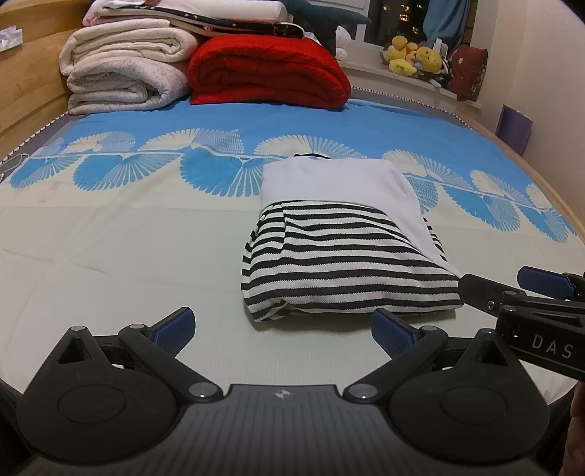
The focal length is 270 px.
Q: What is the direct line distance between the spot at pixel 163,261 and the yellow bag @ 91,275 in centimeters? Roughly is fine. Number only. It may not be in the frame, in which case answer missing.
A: missing
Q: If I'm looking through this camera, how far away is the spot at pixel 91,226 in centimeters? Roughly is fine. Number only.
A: 37
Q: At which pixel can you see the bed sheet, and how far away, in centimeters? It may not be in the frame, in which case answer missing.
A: 109,249, 34 cm
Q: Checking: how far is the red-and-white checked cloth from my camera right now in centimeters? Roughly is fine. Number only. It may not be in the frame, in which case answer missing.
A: missing
